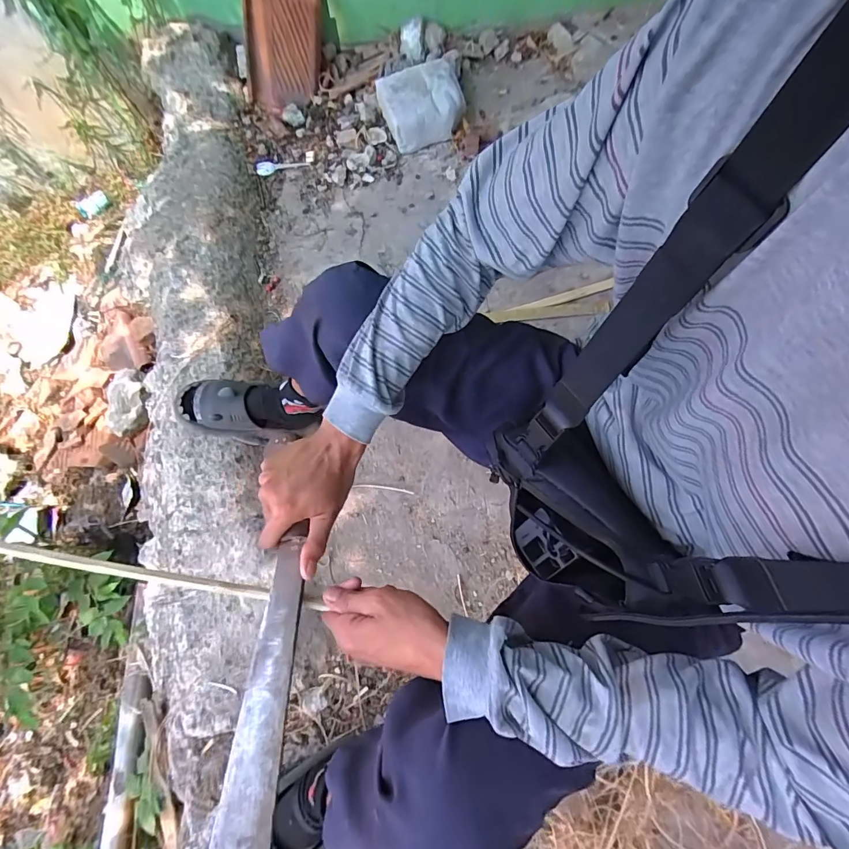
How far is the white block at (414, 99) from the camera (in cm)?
120.3
